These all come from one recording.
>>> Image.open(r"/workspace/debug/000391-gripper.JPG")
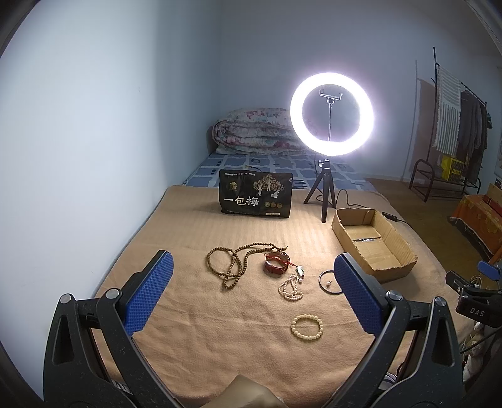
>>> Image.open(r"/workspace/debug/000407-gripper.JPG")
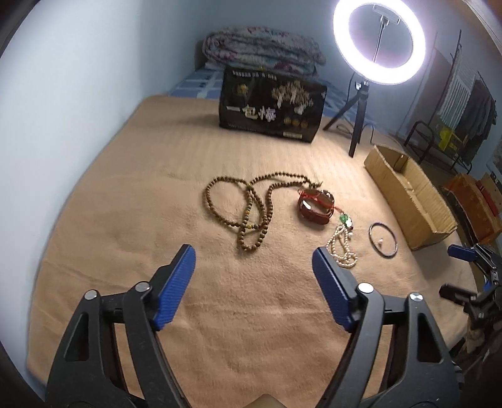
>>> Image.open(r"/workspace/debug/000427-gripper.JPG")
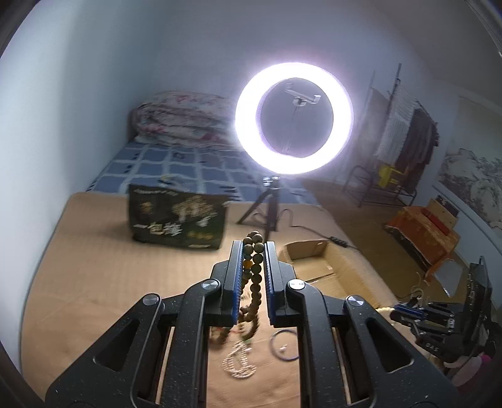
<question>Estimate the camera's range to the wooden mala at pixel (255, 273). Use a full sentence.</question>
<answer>The wooden mala at pixel (255, 273) sits 11.1 cm from the camera.</answer>
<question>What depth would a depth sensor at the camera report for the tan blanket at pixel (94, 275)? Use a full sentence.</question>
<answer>The tan blanket at pixel (94, 275) is at a depth of 27.8 cm.</answer>
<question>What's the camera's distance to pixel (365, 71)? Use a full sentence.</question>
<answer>By my estimate, pixel (365, 71) is 153.5 cm from the camera.</answer>
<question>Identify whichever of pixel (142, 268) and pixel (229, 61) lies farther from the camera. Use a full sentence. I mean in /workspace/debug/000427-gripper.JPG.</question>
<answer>Of pixel (142, 268) and pixel (229, 61), the one sitting further away is pixel (229, 61).</answer>
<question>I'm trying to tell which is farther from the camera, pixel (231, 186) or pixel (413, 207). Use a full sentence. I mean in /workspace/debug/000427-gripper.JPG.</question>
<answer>From the camera's viewpoint, the farther of pixel (231, 186) and pixel (413, 207) is pixel (413, 207).</answer>
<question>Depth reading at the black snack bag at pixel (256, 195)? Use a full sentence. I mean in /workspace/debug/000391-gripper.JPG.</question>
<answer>The distance from the camera to the black snack bag at pixel (256, 195) comes out to 61.6 cm.</answer>
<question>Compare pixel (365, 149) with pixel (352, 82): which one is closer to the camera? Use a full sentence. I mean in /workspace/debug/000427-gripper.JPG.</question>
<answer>Comparing pixel (365, 149) and pixel (352, 82), the smaller distance from the camera belongs to pixel (352, 82).</answer>
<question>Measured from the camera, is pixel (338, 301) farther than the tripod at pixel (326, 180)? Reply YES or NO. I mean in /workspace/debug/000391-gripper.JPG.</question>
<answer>NO</answer>
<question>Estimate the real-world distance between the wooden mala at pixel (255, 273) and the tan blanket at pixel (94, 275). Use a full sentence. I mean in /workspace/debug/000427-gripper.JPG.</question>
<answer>The actual distance between the wooden mala at pixel (255, 273) and the tan blanket at pixel (94, 275) is close to 38.8 cm.</answer>
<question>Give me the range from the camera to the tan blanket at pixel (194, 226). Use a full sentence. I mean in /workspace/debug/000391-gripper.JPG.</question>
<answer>The estimated depth of the tan blanket at pixel (194, 226) from the camera is 57.2 cm.</answer>
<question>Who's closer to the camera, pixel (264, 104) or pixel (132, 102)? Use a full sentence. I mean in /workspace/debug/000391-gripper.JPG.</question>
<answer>Of pixel (132, 102) and pixel (264, 104), the one nearer the lens is pixel (132, 102).</answer>
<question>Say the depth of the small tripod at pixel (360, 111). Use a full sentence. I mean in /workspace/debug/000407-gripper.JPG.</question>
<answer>The camera is separated from the small tripod at pixel (360, 111) by 40.5 cm.</answer>
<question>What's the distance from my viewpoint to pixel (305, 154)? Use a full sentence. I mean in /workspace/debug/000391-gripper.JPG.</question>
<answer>The distance from the camera to pixel (305, 154) comes out to 139.7 cm.</answer>
